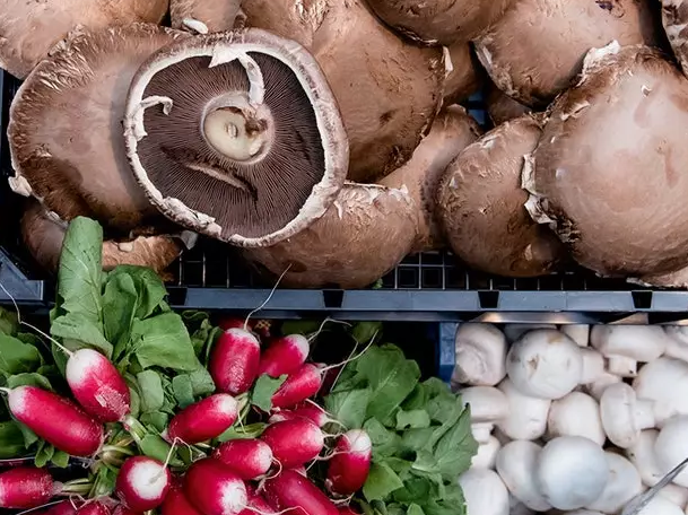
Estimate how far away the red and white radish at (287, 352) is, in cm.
84.2
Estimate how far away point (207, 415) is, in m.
0.799
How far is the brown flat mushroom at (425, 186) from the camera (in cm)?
86.2
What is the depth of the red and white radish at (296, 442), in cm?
81.2
